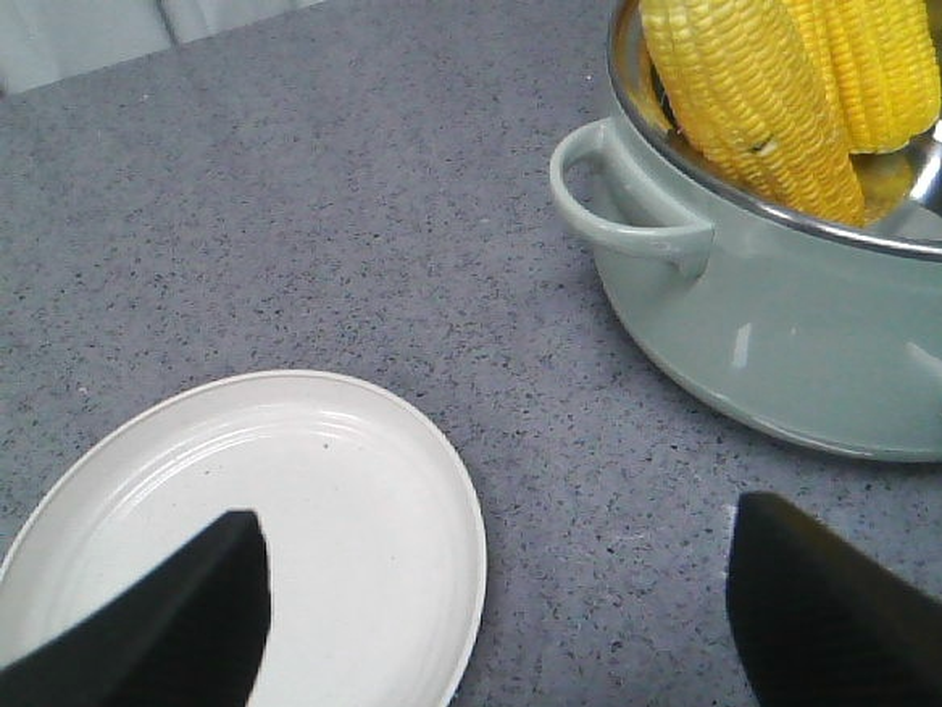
The white plate is located 24.5cm from the end effector's fingertips.
To face the corn near (x=739, y=79) head-on, the hand should translate 8.0cm right and 5.9cm up.
